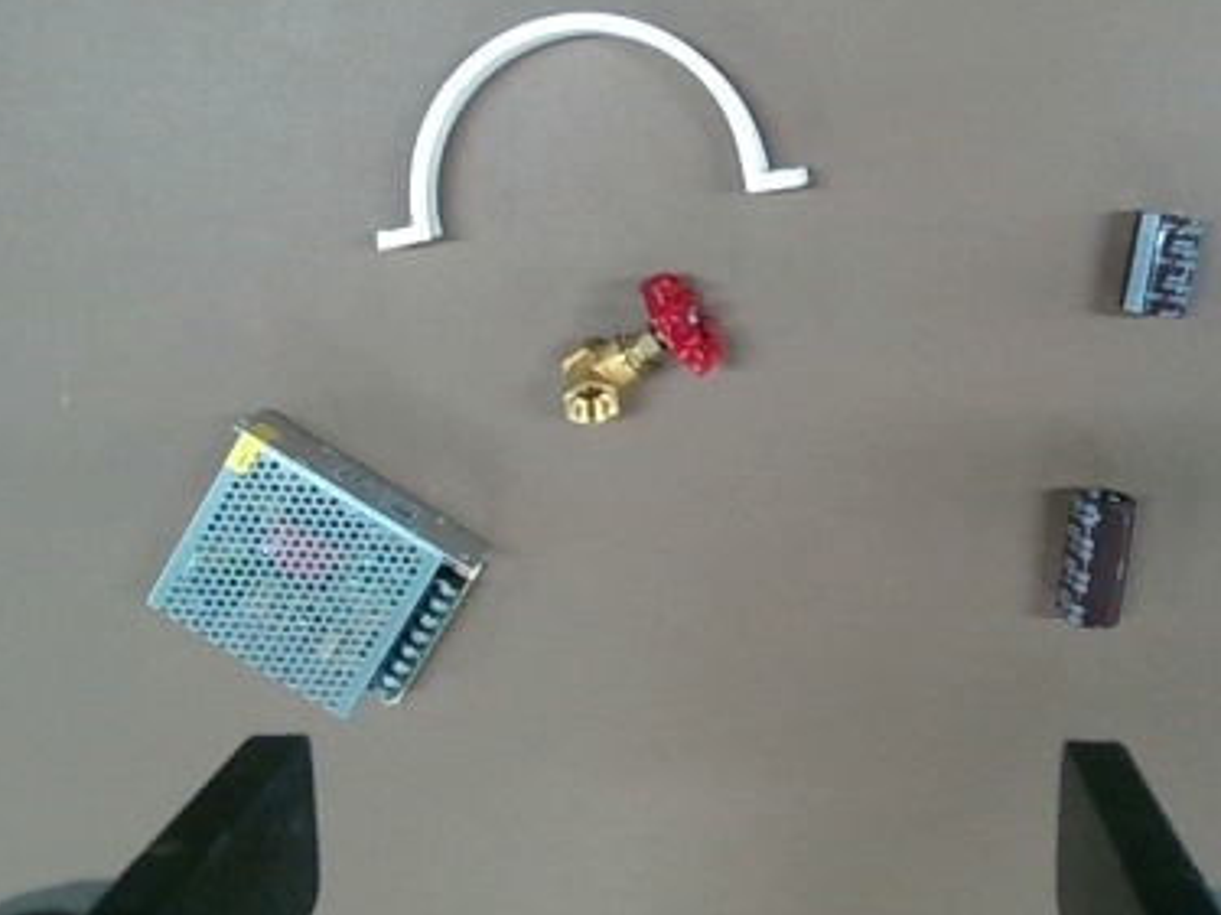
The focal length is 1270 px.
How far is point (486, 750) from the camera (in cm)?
64.0
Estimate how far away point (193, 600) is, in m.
0.60
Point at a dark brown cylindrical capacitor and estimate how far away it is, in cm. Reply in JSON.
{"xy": [1098, 516], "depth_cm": 58.9}
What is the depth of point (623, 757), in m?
0.64
